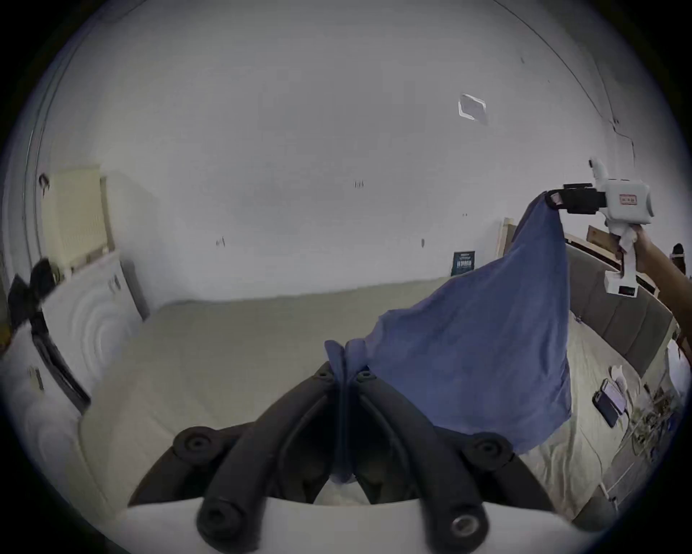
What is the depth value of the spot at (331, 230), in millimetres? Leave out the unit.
881

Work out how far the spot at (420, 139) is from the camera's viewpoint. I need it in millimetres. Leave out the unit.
772

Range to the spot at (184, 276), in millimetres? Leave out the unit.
821

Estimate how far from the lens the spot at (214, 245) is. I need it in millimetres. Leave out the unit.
803

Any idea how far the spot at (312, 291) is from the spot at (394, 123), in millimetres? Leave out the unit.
878

